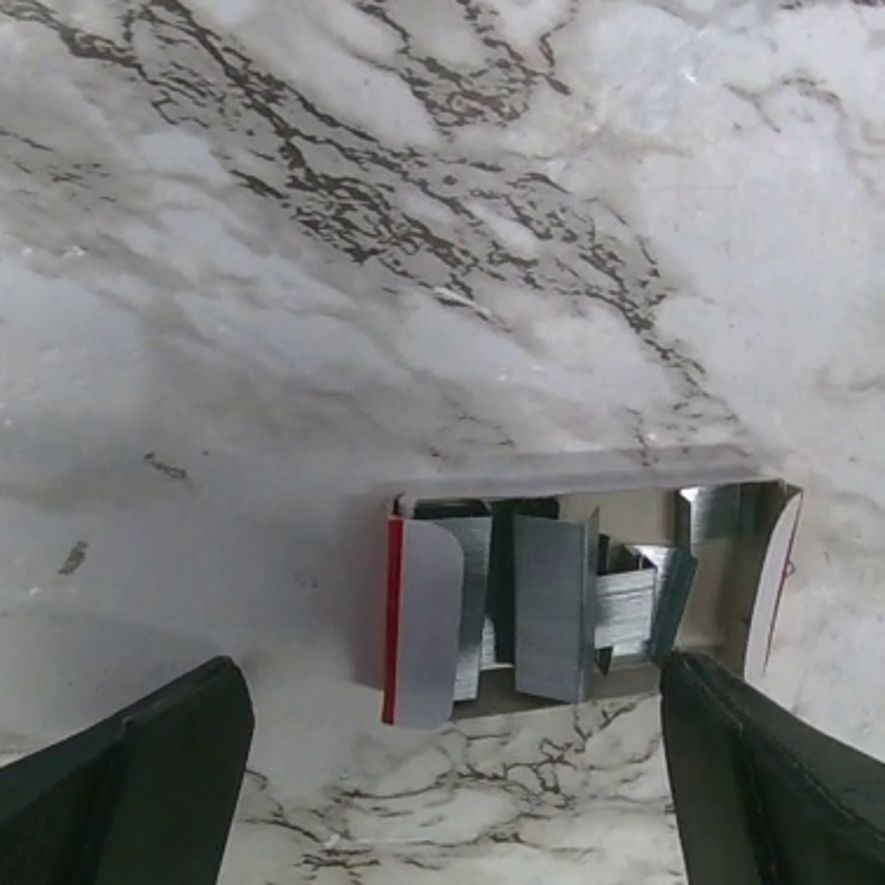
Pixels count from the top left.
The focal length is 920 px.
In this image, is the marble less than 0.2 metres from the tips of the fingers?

yes

